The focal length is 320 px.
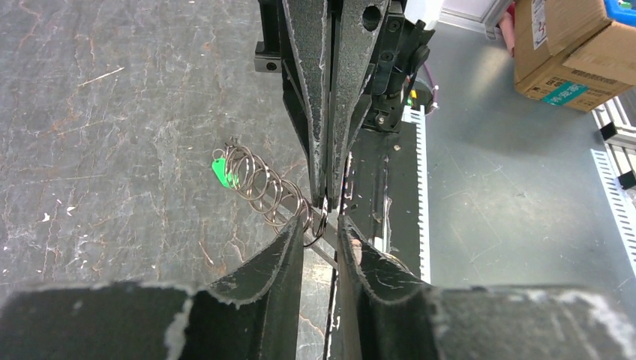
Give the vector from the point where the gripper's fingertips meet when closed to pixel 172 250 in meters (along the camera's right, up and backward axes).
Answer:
(-0.179, -0.065, -0.240)

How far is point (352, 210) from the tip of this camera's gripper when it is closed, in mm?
313

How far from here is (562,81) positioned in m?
0.590

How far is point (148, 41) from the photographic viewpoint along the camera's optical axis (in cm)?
54.1

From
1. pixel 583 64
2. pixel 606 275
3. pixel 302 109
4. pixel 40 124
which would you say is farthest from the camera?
pixel 583 64

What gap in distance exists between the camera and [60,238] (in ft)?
1.220

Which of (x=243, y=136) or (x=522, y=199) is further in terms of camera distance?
(x=522, y=199)

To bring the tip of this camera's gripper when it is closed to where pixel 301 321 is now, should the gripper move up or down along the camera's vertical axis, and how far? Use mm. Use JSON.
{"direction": "down", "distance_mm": 145}

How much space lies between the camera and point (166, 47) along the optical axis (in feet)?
1.774

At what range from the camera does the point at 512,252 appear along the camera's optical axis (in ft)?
1.549

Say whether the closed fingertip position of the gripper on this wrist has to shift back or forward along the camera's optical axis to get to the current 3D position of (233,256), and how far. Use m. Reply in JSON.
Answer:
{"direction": "forward", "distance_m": 0.250}

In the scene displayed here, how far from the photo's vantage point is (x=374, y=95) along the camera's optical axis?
55.4 cm

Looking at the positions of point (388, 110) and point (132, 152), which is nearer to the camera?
point (132, 152)

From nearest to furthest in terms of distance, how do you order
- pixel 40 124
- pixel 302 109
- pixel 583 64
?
pixel 302 109 → pixel 40 124 → pixel 583 64

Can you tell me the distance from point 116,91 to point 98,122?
0.197ft

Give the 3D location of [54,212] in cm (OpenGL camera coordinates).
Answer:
(-32.2, -3.8, -38.4)

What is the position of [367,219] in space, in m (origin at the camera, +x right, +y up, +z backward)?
(0.062, -0.054, -0.456)

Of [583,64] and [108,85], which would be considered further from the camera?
[583,64]

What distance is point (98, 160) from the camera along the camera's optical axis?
1.396 feet

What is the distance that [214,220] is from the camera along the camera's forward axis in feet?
1.366

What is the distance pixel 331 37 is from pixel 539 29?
0.654 metres

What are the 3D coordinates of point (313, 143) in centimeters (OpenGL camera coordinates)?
(-0.4, 1.6, -13.8)

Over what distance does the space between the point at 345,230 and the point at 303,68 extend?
0.068 meters

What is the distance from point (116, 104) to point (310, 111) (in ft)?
1.491

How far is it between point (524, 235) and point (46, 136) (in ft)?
2.275

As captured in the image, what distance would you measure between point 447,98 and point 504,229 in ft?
0.853

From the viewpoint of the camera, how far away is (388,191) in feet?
1.582
